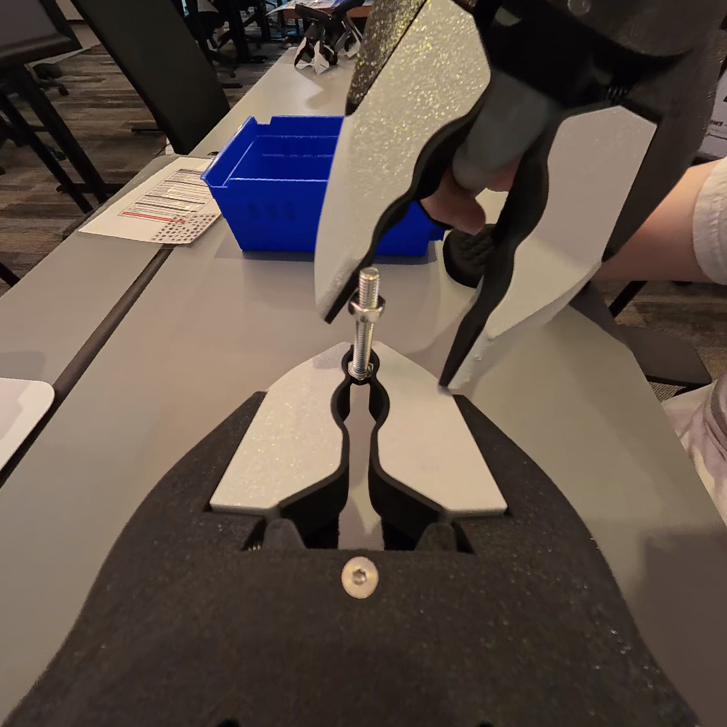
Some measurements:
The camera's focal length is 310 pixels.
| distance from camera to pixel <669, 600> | 20.5 centimetres |
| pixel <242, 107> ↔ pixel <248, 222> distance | 81.0 centimetres |
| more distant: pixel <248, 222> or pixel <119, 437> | pixel <248, 222> |
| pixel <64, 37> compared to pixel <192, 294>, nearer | pixel <192, 294> |
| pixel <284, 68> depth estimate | 117.5 centimetres |
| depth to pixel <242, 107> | 91.6 centimetres |
